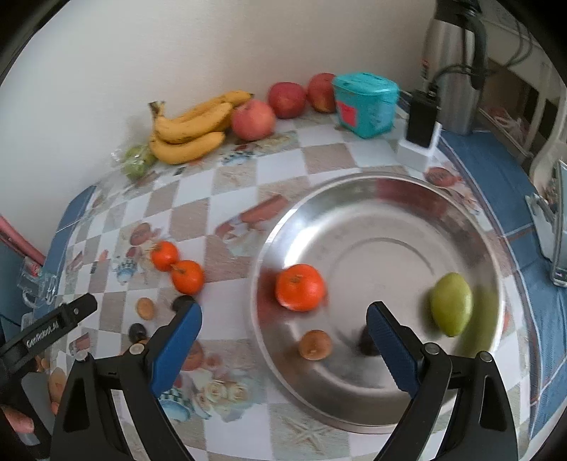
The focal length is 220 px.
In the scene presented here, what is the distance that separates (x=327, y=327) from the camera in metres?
0.173

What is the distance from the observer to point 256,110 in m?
0.289

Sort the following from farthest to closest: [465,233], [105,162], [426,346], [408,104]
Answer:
[105,162] > [408,104] > [465,233] > [426,346]

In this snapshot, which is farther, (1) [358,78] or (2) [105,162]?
(2) [105,162]

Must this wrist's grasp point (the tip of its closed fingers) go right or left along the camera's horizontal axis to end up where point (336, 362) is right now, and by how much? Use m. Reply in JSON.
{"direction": "right", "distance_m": 0.044}

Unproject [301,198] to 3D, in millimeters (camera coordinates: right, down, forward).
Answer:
(18, -44, 206)

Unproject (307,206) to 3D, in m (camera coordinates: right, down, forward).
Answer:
(0.025, -0.035, 0.207)

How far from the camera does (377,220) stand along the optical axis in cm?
21.1

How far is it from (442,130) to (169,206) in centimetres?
47.7

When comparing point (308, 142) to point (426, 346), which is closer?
point (426, 346)

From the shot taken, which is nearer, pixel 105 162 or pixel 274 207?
pixel 274 207

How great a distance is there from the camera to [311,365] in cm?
15.7

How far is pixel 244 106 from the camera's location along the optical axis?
0.980ft

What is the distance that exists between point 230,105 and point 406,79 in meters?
0.398

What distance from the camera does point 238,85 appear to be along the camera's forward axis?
35.7cm

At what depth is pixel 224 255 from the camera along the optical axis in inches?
9.14

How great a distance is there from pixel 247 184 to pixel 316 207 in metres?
0.113

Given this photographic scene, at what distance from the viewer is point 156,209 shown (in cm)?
30.2

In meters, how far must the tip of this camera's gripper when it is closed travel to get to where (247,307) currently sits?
0.047

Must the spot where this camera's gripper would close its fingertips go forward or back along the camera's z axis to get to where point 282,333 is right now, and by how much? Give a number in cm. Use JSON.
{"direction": "forward", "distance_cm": 4.1}

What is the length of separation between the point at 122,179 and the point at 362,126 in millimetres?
536

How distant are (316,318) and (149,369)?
0.146m

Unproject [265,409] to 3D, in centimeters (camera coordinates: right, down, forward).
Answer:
(-1.5, 14.1, 14.6)

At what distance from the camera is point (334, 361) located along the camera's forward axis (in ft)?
0.516

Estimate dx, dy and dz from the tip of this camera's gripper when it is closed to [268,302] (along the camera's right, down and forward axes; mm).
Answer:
(-13, 13, 47)

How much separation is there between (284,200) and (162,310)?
193mm

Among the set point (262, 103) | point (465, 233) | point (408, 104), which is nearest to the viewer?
point (465, 233)
